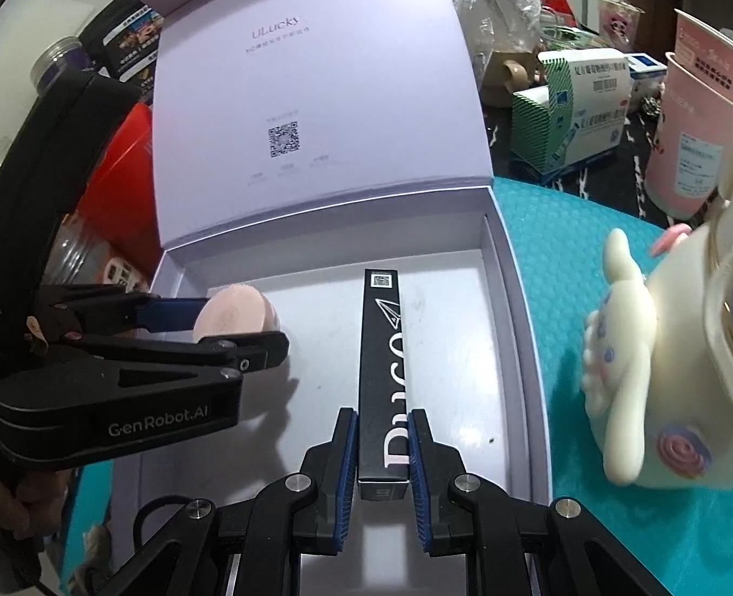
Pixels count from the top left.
### What is the distance between the camera and point (481,330)?
17.9 cm

### closer to camera: point (576,212) or point (145,287)?
point (576,212)

### Quick one: depth of point (580,330)?
16.6 cm

